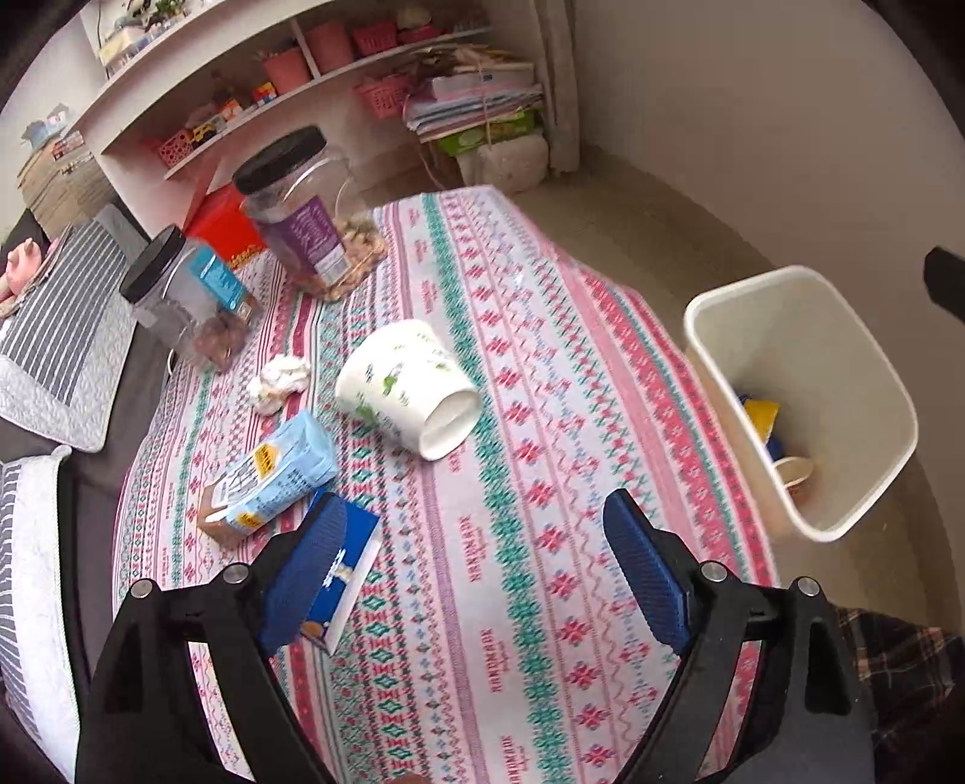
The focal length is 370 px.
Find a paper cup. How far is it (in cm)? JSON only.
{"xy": [400, 382], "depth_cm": 22.2}
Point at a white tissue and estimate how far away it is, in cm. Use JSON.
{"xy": [283, 377], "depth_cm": 28.7}
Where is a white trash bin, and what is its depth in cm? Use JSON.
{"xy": [778, 336], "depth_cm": 32.5}
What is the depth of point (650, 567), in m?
0.079
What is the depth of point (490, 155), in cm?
71.7
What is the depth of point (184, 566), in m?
0.239
